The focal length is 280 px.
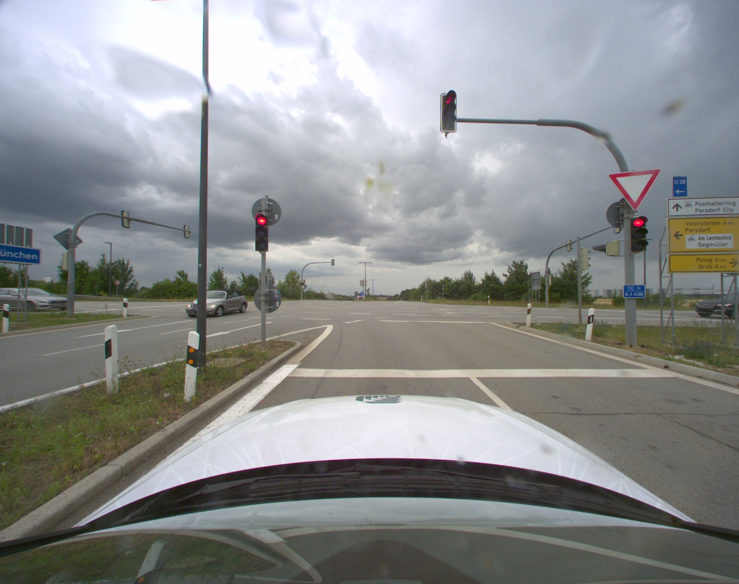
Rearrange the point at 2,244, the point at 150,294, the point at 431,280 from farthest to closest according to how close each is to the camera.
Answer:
the point at 431,280 > the point at 150,294 > the point at 2,244

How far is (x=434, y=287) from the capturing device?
4906cm

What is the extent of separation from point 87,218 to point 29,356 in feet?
39.9

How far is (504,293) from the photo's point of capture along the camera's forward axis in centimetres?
4210

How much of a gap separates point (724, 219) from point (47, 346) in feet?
66.8

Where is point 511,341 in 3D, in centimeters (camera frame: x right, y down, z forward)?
(413, 152, 832)

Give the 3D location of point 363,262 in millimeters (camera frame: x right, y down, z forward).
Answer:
(-2035, -4843, 49271)

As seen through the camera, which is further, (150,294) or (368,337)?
(150,294)

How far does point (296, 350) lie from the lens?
6.77m

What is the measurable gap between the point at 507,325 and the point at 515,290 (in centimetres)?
3195

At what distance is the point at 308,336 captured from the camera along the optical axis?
8.98m

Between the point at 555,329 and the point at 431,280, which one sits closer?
the point at 555,329

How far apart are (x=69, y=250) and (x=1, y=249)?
8.55ft

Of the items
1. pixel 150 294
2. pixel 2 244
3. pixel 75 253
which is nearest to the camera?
pixel 2 244

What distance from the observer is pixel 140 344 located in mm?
8023

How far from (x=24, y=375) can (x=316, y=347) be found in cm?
540

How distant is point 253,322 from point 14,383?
8.22 m

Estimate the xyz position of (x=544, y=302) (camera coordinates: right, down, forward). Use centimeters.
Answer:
(1850, 136, 3009)

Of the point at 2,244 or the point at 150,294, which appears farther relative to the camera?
the point at 150,294

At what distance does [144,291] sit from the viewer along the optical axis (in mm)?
38038

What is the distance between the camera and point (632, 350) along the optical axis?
666 cm

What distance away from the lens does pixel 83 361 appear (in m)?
6.06

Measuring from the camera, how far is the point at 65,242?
46.4ft
